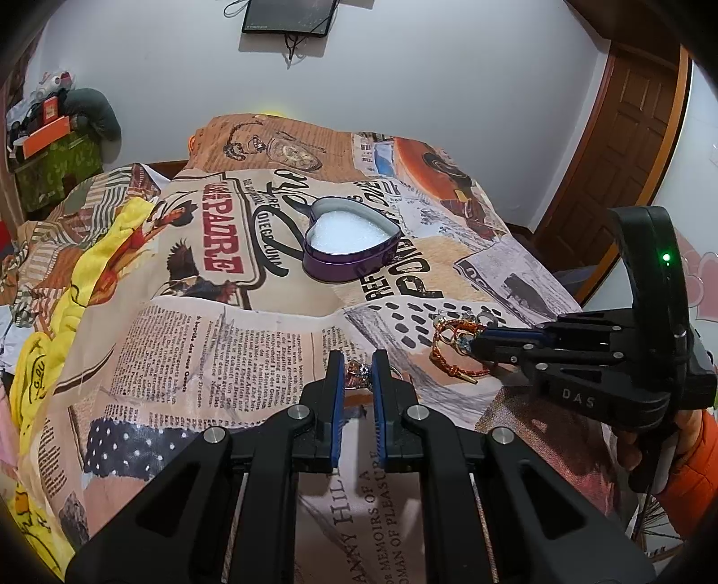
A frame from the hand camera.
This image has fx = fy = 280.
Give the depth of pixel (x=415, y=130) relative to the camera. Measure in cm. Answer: about 135.5 centimetres
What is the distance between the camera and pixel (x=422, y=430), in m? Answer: about 0.073 metres
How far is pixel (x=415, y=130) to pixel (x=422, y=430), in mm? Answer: about 1616 millimetres
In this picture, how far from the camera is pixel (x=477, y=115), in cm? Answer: about 130.7 centimetres
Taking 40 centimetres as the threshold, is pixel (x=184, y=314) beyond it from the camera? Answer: nope
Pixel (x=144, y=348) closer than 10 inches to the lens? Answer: yep
